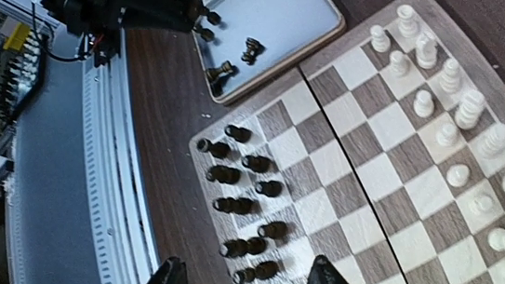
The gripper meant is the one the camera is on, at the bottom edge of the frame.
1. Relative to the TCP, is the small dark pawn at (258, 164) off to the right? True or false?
true
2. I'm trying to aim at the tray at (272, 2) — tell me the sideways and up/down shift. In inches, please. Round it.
1 to the right, 2 up
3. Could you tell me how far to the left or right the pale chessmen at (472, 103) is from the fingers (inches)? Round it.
6 to the right
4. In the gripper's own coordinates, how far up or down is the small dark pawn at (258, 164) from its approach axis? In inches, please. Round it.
3 down
